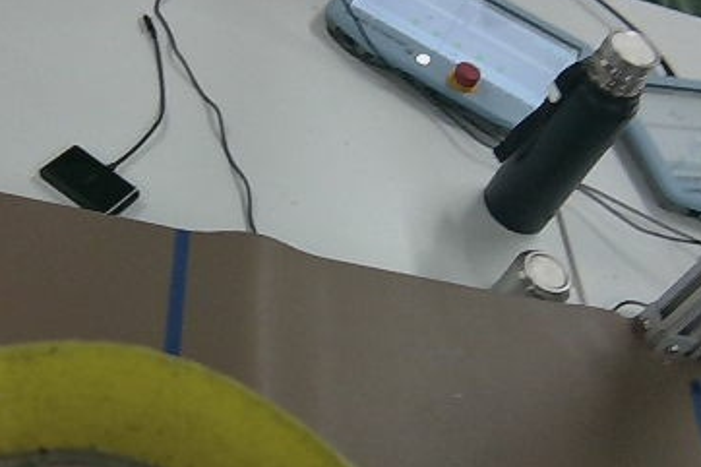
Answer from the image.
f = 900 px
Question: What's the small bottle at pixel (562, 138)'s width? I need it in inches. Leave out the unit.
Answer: 3

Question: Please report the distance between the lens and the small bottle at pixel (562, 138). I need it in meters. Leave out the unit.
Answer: 0.81

